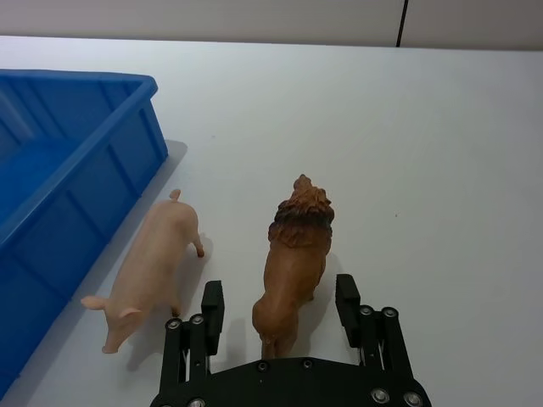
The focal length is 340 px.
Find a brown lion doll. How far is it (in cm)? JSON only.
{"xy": [293, 254], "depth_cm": 16.6}
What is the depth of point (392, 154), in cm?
29.3
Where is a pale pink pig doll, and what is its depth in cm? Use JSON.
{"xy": [153, 263], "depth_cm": 18.1}
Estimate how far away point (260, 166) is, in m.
0.297
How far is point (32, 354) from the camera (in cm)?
19.5
